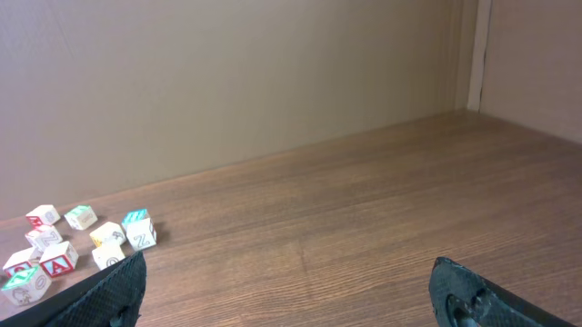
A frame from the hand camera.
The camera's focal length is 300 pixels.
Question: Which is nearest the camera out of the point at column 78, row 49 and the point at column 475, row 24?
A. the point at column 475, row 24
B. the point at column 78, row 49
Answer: B.

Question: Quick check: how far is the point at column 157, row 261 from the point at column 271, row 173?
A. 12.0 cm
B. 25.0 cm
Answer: B.

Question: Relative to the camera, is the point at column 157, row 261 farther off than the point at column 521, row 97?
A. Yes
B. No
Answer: B.

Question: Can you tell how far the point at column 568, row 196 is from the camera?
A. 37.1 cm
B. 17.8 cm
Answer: A.

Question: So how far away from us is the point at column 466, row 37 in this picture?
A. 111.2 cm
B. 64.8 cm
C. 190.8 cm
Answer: B.

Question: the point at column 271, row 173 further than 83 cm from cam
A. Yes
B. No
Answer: B.

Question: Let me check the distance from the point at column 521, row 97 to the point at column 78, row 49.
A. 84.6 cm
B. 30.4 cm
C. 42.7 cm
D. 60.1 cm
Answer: A.

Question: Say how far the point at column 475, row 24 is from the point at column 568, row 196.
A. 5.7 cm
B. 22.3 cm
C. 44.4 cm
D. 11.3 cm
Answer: C.

